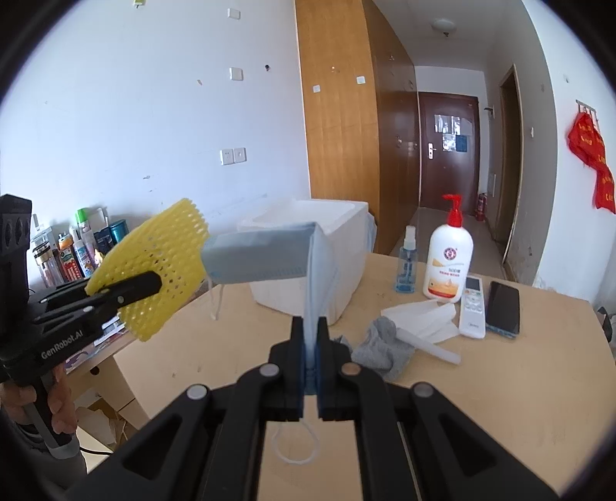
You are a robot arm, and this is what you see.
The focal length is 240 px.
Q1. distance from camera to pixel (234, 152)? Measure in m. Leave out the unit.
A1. 1.199

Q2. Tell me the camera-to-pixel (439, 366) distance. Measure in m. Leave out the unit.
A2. 0.271

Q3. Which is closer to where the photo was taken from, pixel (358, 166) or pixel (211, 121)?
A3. pixel (211, 121)

